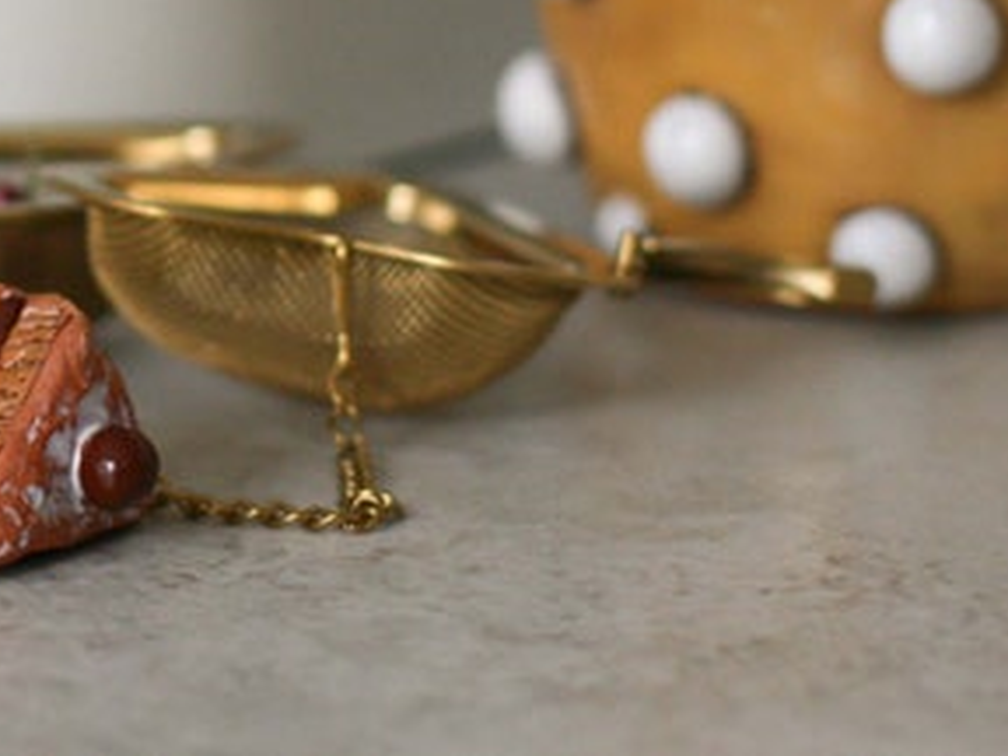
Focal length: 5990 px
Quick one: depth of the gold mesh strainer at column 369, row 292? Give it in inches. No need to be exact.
22 in
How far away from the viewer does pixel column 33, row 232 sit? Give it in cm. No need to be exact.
58 cm
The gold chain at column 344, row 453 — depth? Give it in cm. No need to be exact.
56 cm
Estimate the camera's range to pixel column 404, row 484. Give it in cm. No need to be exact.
56 cm
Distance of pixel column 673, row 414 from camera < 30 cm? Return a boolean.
false
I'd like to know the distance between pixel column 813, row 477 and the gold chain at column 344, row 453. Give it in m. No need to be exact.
0.04 m
